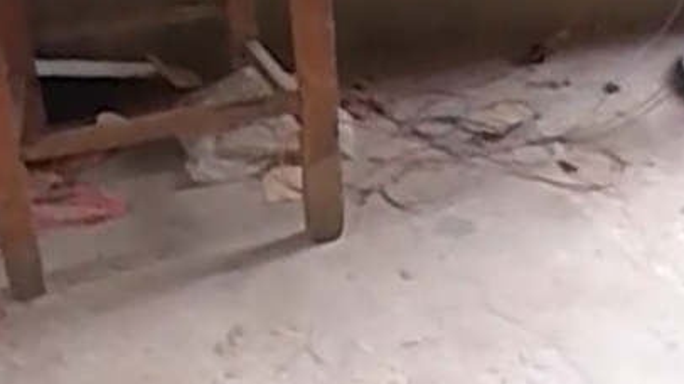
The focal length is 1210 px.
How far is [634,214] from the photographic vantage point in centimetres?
177.7

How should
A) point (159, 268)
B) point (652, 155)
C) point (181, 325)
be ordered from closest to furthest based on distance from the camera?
point (181, 325) < point (159, 268) < point (652, 155)

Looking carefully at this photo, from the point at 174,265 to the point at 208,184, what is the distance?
11.17 inches

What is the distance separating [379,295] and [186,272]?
1.018 ft

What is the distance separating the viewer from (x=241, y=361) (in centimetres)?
141.7

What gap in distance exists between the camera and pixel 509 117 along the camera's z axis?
2.041 metres

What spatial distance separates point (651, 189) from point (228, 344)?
2.333 ft

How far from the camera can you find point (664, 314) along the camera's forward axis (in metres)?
1.479

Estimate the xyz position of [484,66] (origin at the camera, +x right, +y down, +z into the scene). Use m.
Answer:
(0.274, -0.243, 2.358)

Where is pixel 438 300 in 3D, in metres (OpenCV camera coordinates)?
(0.120, 0.136, 1.520)

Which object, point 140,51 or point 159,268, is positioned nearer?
point 159,268

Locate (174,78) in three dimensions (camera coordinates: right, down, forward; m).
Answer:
(-0.330, -0.224, 2.355)

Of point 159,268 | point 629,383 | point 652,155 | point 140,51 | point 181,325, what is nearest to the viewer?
point 629,383

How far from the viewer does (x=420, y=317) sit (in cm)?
148.7

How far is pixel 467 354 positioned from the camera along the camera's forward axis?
1.397 m

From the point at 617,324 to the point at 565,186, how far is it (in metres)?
0.440

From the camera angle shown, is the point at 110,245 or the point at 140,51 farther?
the point at 140,51

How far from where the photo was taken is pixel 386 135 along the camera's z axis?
79.89 inches

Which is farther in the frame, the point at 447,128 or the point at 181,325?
the point at 447,128

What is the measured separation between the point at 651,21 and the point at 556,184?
0.948 metres

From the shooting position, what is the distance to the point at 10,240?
1.608 meters

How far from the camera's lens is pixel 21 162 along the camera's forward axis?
5.209ft

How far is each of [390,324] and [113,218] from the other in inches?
21.69
